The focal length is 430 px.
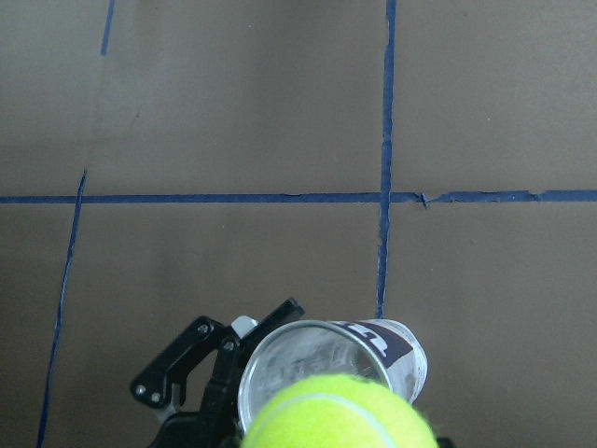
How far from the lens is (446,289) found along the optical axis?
39.3 cm

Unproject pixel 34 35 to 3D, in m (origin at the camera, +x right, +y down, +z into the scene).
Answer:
(-0.413, -0.293, 0.670)

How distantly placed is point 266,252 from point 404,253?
0.477 feet

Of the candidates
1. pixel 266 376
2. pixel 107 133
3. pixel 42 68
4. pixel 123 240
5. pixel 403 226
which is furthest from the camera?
pixel 42 68

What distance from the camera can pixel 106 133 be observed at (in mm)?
577

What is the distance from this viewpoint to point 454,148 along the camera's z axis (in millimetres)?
412

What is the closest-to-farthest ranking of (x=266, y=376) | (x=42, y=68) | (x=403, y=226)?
(x=266, y=376) → (x=403, y=226) → (x=42, y=68)

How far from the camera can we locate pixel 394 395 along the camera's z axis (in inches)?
6.61

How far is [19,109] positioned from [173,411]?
0.603 meters

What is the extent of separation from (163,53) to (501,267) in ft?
1.573

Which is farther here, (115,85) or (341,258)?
(115,85)

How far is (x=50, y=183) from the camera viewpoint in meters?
0.598

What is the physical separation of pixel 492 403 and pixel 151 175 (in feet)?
1.454

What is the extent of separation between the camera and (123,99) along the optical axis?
57.7cm

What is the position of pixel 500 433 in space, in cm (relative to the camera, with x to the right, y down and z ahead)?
(16.7, 17.5, 35.7)

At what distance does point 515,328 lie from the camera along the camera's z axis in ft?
1.206

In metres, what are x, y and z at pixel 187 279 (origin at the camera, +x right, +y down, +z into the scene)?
(-0.128, 0.065, 0.493)

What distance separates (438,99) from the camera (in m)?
0.426

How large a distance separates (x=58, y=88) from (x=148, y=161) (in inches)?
8.57

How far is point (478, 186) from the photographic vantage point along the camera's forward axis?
399 mm

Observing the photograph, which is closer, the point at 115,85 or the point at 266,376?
the point at 266,376

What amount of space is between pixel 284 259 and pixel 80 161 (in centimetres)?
33.3

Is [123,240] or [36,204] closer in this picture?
[123,240]
